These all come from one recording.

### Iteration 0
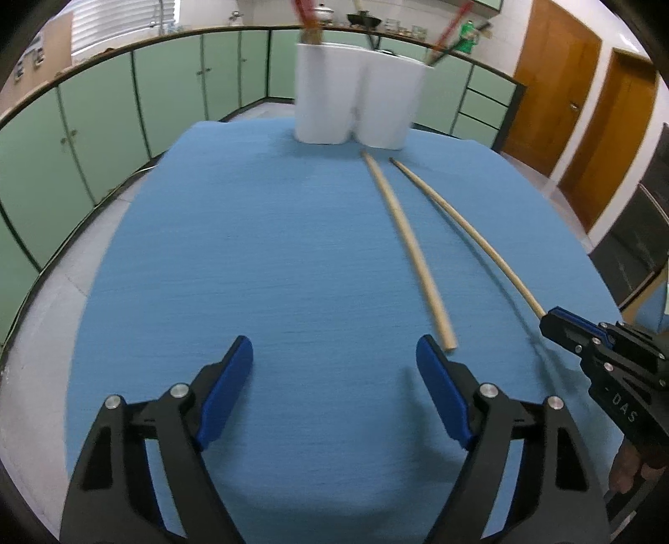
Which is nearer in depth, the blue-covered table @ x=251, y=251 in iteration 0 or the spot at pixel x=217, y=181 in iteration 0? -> the blue-covered table @ x=251, y=251 in iteration 0
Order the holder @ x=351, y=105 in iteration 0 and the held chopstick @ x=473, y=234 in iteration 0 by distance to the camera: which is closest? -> the held chopstick

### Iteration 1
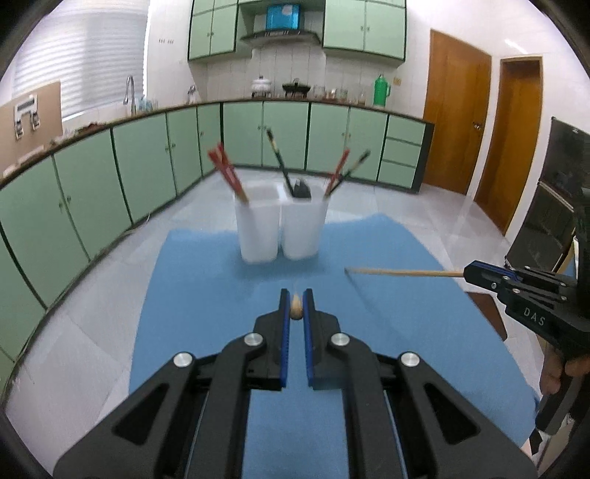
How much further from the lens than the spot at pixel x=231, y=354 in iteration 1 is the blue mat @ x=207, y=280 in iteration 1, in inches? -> 11.2 inches
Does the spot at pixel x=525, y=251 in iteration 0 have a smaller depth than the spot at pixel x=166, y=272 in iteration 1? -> yes
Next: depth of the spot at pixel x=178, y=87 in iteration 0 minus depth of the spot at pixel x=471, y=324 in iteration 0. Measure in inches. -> 32.3 inches
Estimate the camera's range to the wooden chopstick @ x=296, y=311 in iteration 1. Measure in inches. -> 4.4 inches
